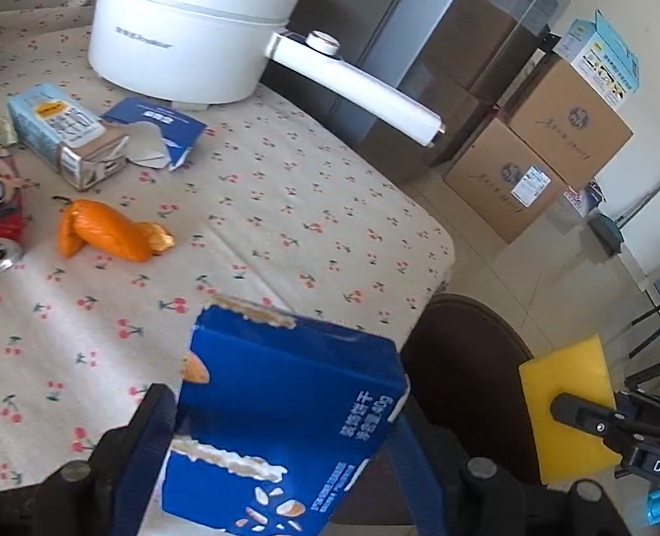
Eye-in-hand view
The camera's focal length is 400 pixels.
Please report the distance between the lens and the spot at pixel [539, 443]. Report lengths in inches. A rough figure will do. 8 inches
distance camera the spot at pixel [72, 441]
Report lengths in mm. 165 millimeters
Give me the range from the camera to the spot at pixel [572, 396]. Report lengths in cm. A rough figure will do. 20 centimeters
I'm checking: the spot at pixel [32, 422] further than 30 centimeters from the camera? Nope
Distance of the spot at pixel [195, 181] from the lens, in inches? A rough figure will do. 13 inches
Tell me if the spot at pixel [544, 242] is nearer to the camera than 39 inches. Nope
